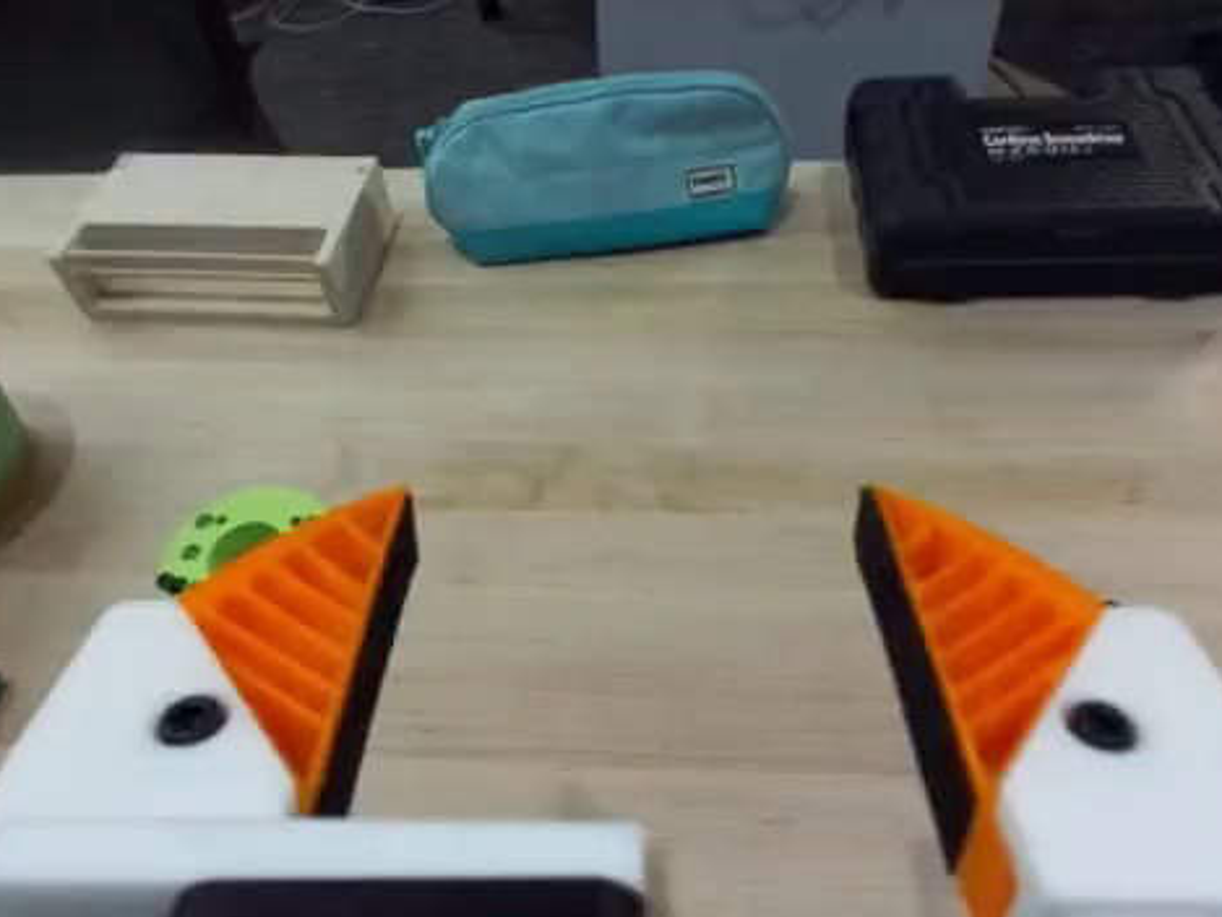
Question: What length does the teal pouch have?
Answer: ~23.2 centimeters.

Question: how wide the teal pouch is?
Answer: ~10.5 centimeters.

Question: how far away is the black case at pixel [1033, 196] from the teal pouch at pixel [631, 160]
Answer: ~24.0 centimeters.

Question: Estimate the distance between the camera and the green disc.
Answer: ~48.9 centimeters.

